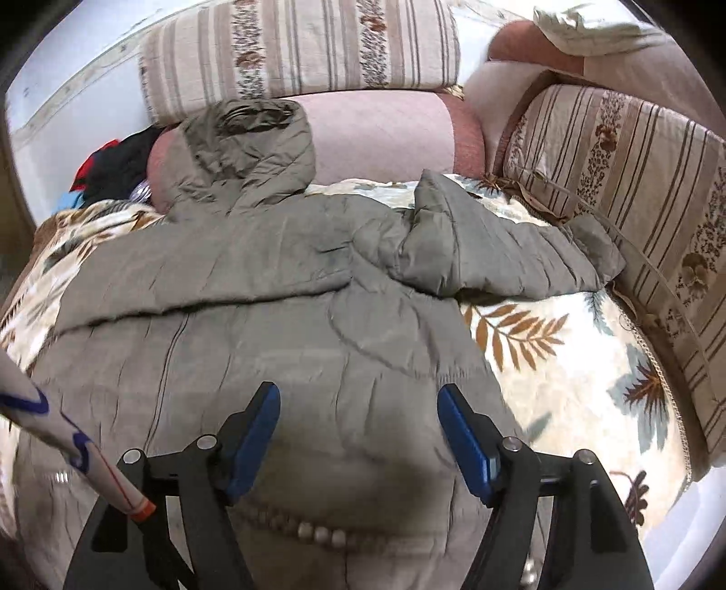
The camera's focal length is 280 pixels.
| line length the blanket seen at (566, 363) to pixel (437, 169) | 497 mm |
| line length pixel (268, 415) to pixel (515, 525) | 89 mm |
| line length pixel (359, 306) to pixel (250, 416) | 180 mm |
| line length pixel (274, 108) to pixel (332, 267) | 380 mm |
